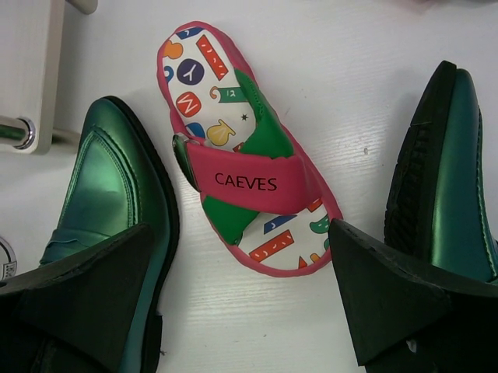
From the camera's viewpoint, would 'go left of the loafer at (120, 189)' be a good hint for finding the flip-flop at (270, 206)? -> no
If someone said the camera shows the loafer on the gripper's left, would you disagree or agree? -> agree
